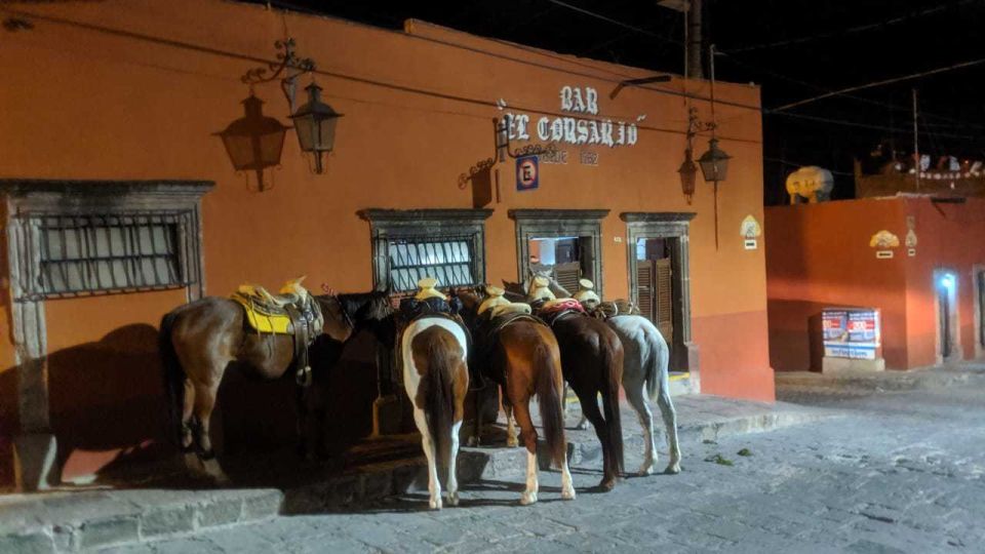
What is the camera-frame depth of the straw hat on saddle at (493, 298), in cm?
816.4
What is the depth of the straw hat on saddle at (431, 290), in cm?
766.0
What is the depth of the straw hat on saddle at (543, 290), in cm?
896.9
